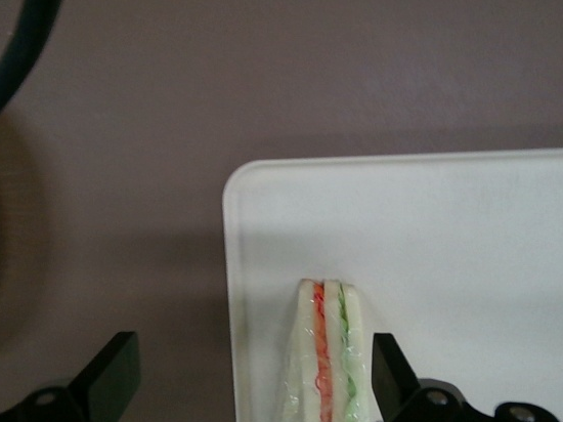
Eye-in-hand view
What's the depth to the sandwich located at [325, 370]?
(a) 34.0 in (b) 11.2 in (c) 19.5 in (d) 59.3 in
b
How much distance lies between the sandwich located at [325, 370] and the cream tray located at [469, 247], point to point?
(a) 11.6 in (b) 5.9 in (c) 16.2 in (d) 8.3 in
b
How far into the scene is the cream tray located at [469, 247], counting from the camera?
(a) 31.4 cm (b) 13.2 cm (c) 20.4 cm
a
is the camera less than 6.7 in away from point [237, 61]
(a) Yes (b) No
b
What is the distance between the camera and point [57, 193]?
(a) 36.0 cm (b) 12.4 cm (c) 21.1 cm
a
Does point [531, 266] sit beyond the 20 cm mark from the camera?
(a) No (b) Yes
b
